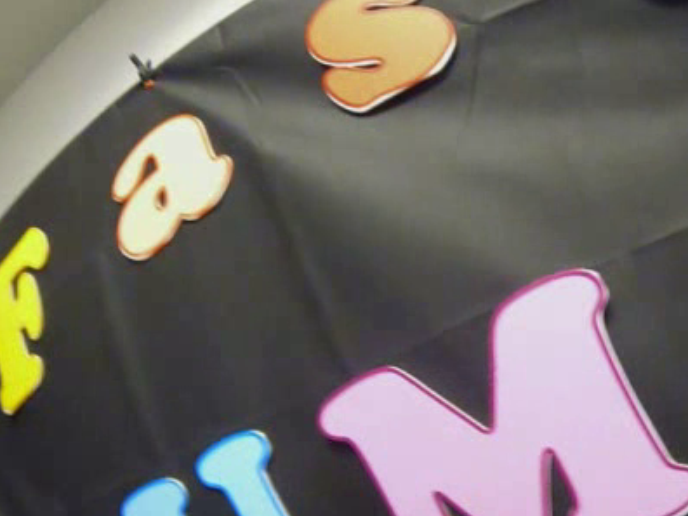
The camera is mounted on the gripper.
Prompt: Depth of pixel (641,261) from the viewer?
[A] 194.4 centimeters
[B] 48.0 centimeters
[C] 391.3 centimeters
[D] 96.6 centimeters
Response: [B] 48.0 centimeters

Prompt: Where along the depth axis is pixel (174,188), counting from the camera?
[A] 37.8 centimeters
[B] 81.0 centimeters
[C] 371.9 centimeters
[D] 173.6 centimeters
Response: [B] 81.0 centimeters

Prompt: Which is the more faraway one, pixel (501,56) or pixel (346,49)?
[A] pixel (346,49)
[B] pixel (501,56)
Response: [A] pixel (346,49)

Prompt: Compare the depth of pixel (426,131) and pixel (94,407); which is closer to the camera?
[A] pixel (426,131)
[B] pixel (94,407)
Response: [A] pixel (426,131)

